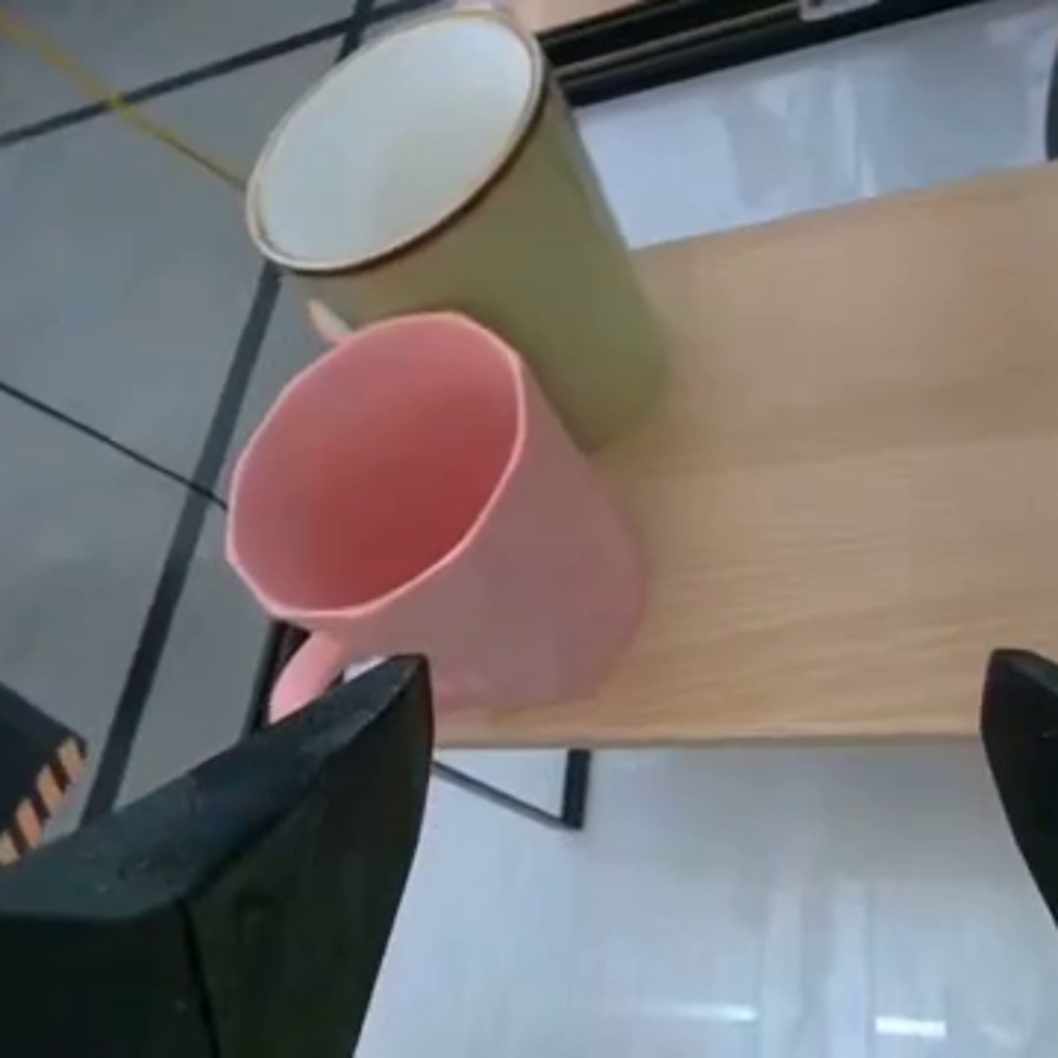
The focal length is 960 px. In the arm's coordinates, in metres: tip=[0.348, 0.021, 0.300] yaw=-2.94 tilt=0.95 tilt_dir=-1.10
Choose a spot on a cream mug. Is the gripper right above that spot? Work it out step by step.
Cream mug: pixel (451, 204)
Going straight down, the gripper lands at: (952, 992)
Offset right in the picture ≈ -0.072 m
Offset up in the picture ≈ 0.156 m
Picture right, in the arm's axes = (cos(yaw), sin(yaw)) = (cos(-2.94), sin(-2.94)) = (-0.980, -0.200)
Picture up, in the arm's axes = (-sin(yaw), cos(yaw)) = (0.200, -0.980)
Move = offset right × picture right + offset up × picture up = -0.072 × (-0.980, -0.200) + 0.156 × (0.200, -0.980) = (0.102, -0.138) m
Goal = tip + move = (0.348, 0.021) + (0.102, -0.138) = (0.450, -0.117) m
Length of the move = √(0.102² + (-0.138)²) = 0.172 m
Lined up (within 0.02 m)? 0.172 ≥ 0.02, so no
